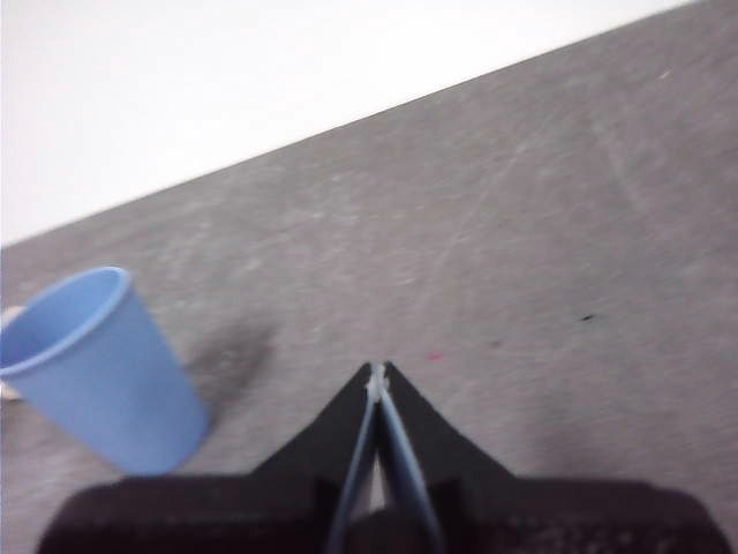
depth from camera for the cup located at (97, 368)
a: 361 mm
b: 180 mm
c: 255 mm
c
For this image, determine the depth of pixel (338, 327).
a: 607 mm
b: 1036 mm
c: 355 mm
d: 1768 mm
c
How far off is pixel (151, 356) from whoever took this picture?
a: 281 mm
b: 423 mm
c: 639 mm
a
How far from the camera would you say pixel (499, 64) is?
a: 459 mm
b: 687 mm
b
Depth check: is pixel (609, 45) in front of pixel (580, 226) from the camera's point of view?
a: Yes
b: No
b
